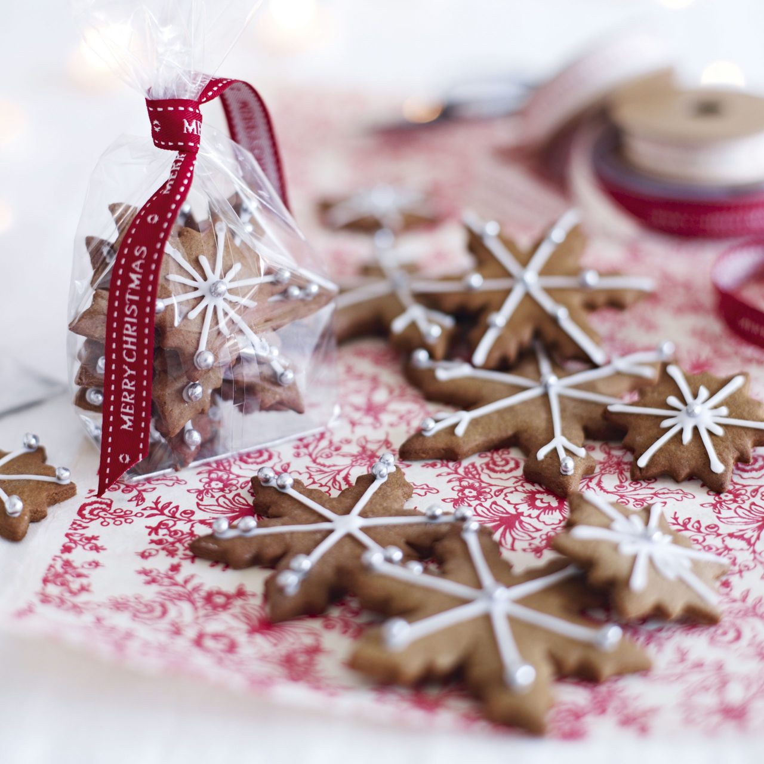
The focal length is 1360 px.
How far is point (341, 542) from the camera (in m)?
0.374
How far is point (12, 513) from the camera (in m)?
0.388
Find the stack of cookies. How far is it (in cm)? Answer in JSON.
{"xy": [205, 330], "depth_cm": 39.2}
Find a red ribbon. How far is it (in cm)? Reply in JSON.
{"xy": [150, 262], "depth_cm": 38.1}
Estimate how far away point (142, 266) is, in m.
0.381
